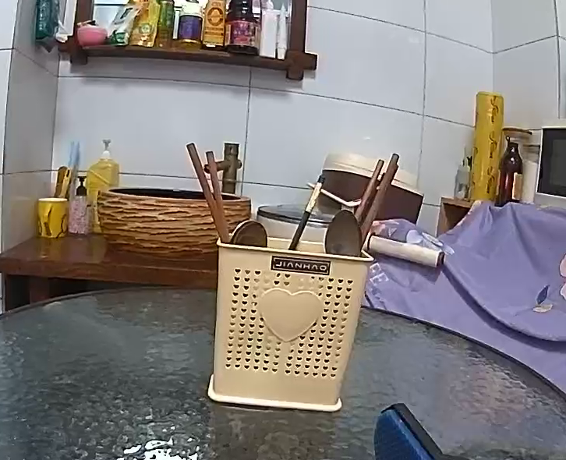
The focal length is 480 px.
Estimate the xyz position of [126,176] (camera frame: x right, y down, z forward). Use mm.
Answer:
(-468, -167, 1392)

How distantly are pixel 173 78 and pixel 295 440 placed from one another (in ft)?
4.06

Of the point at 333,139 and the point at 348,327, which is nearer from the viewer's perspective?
the point at 348,327

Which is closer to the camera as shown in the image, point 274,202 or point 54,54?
point 54,54

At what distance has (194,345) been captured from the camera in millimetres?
585

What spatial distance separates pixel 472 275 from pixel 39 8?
4.080 feet

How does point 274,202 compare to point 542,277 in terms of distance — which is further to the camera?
point 274,202

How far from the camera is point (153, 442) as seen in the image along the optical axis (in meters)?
0.35

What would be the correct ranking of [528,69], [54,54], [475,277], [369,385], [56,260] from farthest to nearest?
[528,69] → [54,54] → [475,277] → [56,260] → [369,385]

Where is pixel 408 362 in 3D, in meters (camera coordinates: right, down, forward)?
(0.174, 0.173, 0.618)

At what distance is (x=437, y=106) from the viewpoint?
5.157ft

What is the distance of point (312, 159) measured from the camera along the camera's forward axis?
150.5 cm

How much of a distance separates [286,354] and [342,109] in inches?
47.05

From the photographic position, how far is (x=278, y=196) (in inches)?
58.97

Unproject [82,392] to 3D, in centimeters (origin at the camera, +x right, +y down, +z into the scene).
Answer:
(-19.0, 15.7, 41.3)

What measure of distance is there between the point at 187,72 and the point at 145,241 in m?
0.63

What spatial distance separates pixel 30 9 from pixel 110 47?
293mm

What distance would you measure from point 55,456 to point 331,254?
0.29 meters

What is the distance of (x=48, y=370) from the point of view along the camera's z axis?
1.458 feet

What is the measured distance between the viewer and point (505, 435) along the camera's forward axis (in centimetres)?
43.1

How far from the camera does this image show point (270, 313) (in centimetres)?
42.9

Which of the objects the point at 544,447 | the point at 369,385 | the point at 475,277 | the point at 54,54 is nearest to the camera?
the point at 544,447

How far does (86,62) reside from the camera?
52.09 inches
